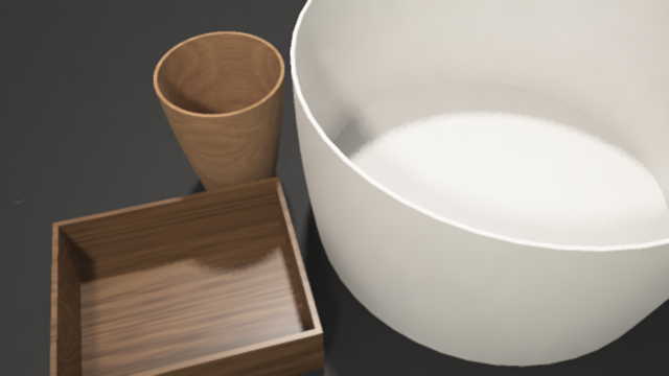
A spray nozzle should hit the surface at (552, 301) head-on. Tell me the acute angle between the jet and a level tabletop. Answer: about 3°
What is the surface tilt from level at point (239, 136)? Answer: about 84°
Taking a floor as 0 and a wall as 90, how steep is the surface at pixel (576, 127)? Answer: about 0°
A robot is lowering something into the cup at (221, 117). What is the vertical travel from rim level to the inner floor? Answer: about 5.8 centimeters
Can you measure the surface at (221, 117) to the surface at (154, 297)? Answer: about 7.6 centimeters
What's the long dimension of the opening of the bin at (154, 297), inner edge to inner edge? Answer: about 8.1 centimeters
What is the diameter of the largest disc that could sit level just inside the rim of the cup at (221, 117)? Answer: about 4.5 centimeters
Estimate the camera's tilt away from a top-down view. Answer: about 39°
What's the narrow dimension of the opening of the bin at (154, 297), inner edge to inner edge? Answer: about 6.5 centimeters
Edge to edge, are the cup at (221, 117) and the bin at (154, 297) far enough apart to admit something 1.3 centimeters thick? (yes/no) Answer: no
